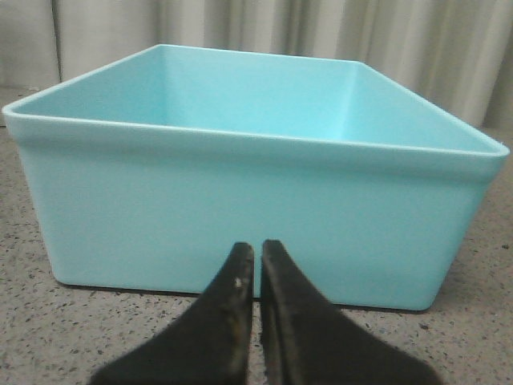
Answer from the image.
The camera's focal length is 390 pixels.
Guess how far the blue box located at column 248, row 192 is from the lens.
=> 193 mm
